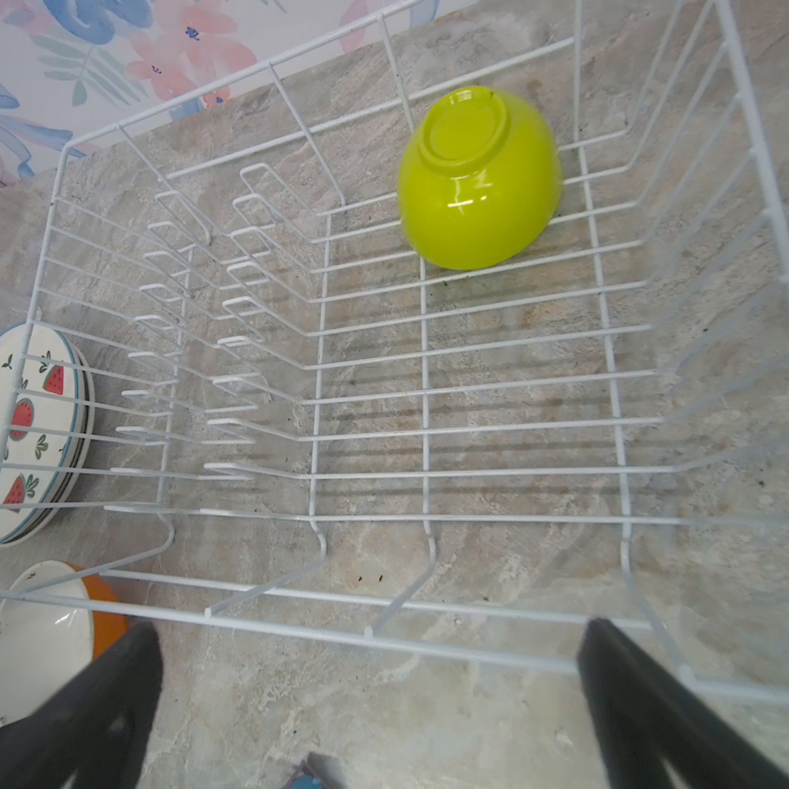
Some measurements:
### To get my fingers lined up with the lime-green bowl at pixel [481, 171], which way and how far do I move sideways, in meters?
right 0.068

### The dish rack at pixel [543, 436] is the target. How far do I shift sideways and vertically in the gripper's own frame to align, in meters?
right 0.113, down 0.062

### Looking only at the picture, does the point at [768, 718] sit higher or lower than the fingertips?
lower

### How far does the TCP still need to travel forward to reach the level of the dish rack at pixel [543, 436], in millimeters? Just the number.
178

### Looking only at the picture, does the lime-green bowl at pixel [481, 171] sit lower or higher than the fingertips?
higher

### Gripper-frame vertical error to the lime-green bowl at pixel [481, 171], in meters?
up 0.081

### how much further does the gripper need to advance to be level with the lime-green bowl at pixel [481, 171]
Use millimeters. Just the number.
223

